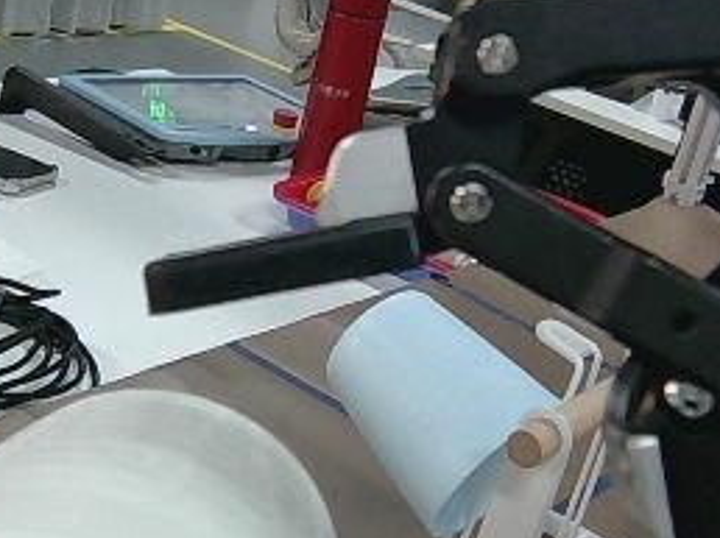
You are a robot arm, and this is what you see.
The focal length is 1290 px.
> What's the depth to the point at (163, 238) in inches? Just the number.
46
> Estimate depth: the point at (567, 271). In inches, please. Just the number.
6
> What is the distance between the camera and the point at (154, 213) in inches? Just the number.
49
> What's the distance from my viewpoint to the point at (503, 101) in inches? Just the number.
7
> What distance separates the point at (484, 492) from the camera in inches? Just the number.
20
